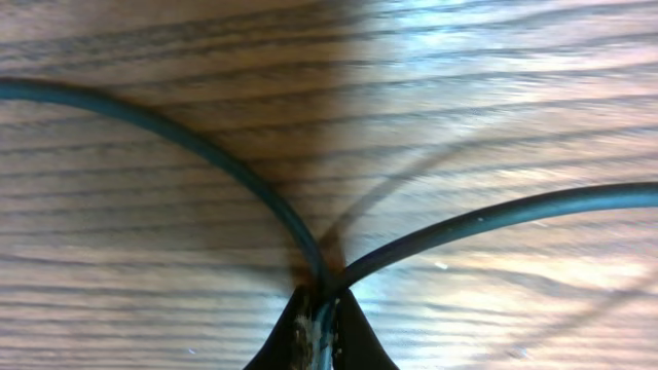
Say the depth of the spot at pixel (21,153).
(A) 5.1 cm (B) 11.3 cm (C) 7.6 cm
(C) 7.6 cm
Which is the far one, the spot at pixel (433,127) or the spot at pixel (589,280)?
(A) the spot at pixel (433,127) (B) the spot at pixel (589,280)
(B) the spot at pixel (589,280)
how far away is the spot at pixel (192,239) from the camera in this shot
(A) 8.7 cm (B) 4.2 cm
(A) 8.7 cm
Depth reading at the spot at pixel (482,153)?
(A) 8.2 cm (B) 15.1 cm
(A) 8.2 cm
What depth does the camera see the spot at pixel (604,111) at?
(A) 5.0 cm (B) 7.9 cm
(B) 7.9 cm
Given 5.8 cm, is the spot at pixel (15,223) nearer the camera than that?
(A) Yes (B) No
(B) No
